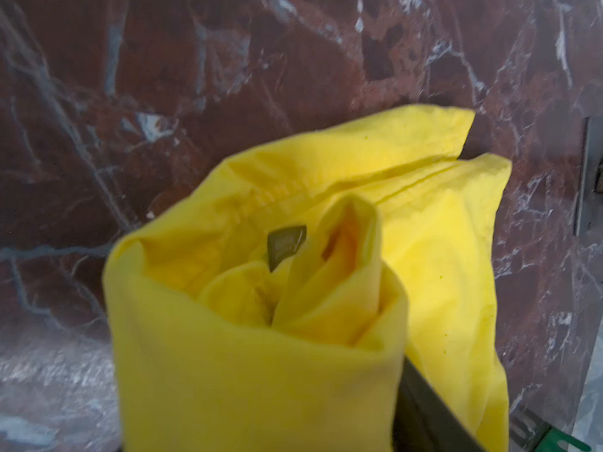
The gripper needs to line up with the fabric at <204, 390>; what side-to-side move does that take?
Left: 1.9 centimetres
